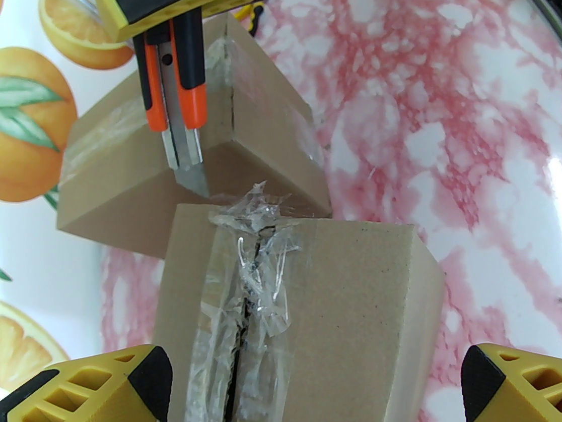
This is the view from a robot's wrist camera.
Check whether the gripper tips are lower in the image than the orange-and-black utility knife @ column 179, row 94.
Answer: yes
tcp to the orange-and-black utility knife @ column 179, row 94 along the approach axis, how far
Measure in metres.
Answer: 0.080 m
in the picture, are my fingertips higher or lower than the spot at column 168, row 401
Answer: higher
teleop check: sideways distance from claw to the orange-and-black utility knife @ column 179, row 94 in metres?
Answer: 0.049 m to the left
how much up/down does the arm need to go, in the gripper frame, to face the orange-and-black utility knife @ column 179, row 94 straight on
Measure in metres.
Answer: 0.063 m up
